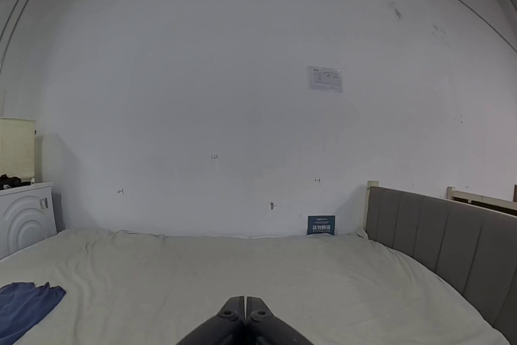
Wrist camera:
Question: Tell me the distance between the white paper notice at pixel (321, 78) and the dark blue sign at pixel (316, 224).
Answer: Estimated: 35.6 in.

